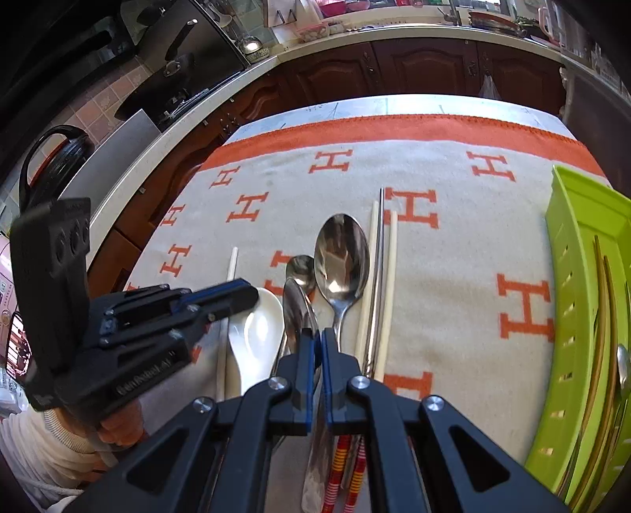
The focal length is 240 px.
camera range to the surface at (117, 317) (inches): 4.7
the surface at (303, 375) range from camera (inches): 3.4
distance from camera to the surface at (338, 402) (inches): 2.9
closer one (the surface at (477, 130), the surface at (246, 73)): surface at (477, 130)
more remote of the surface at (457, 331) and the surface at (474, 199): surface at (474, 199)
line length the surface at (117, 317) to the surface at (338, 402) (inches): 5.9
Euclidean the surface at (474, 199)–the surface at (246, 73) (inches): 28.6
